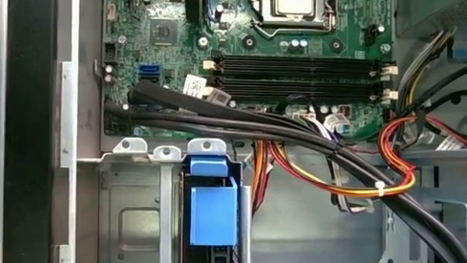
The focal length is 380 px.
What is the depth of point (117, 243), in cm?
31.8
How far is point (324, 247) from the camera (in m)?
0.34
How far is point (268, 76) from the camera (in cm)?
31.4
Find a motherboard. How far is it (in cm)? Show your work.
Pixel: (262, 16)
Opposite edges: (104, 29), (391, 29)
Apparent span = 391 − 104 = 287 px
Physical span ≈ 24.6 cm
Distance from the camera = focal length × physical span ÷ apparent span = 380 × 24.6 ÷ 287 = 32.6 cm
